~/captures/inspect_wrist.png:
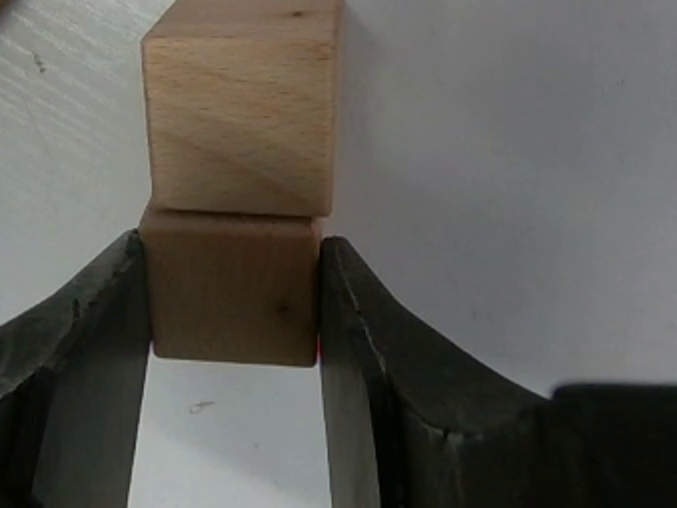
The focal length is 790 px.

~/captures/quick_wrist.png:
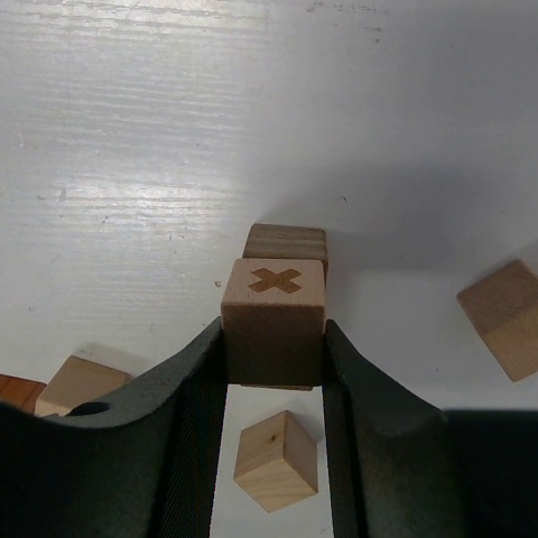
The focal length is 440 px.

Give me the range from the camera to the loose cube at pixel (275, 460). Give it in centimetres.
19.7cm
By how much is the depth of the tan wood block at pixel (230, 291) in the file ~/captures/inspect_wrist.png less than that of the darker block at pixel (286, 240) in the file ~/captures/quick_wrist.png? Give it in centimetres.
3.3cm
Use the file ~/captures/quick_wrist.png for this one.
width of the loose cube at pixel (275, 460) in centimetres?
4.5cm
